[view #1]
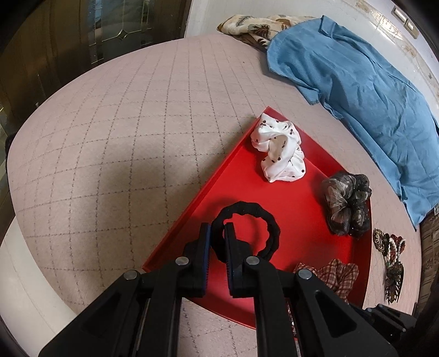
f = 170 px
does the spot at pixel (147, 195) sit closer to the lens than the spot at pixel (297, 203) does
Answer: Yes
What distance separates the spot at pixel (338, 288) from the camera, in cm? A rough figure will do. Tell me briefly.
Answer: Around 11 cm.
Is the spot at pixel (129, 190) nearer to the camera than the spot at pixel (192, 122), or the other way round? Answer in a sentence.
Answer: The spot at pixel (129, 190) is in front.
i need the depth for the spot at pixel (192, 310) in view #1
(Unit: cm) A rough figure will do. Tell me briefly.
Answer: About 11 cm from the camera.
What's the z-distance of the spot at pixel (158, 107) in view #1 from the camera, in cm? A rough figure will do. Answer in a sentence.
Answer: The camera is 21 cm from the spot at pixel (158, 107) in view #1.
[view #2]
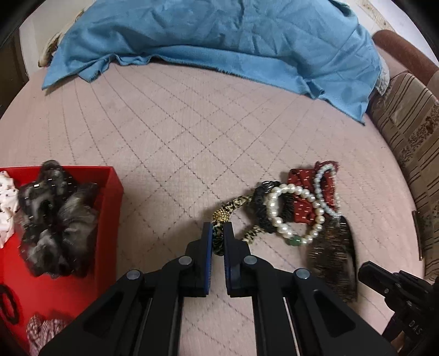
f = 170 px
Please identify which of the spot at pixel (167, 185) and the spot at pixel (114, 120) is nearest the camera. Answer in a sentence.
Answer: The closer one is the spot at pixel (167, 185).
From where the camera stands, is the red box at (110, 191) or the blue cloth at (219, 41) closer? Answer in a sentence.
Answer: The red box is closer to the camera.
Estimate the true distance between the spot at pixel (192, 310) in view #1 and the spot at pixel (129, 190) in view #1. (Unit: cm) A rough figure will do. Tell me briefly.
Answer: About 12 cm.
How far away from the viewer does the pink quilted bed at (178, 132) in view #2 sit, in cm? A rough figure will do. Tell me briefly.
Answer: 19 cm or so.
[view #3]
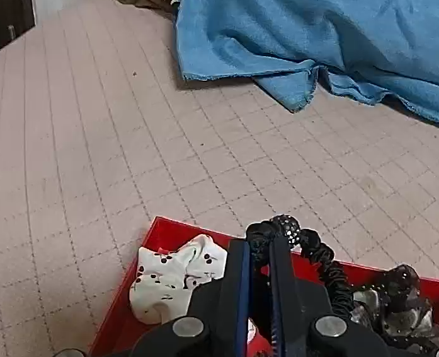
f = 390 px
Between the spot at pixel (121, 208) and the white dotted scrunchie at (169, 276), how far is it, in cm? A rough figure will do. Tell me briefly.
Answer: About 11 cm apart.
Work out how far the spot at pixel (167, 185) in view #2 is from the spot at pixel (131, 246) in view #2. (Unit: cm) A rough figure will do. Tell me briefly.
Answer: Close to 7 cm.
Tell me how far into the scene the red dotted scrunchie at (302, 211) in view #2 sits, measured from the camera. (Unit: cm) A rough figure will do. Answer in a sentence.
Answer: I'd say 16 cm.
